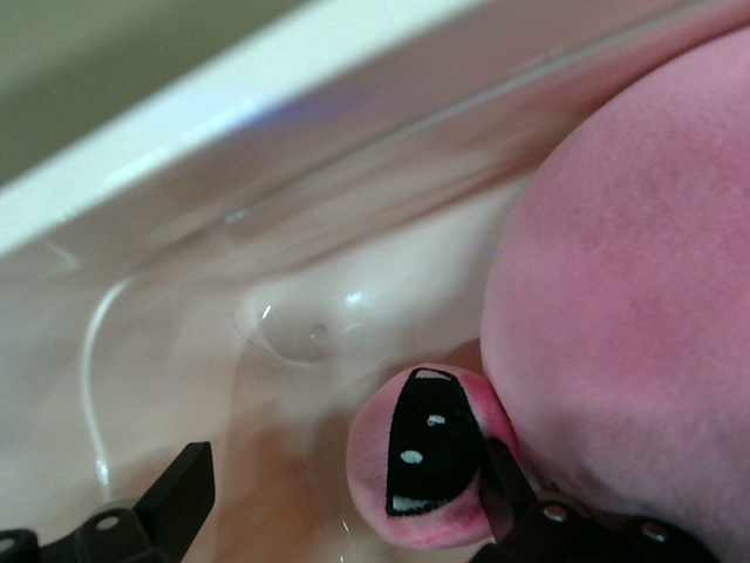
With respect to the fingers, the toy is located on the right.
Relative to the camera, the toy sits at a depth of 11.6 centimeters.
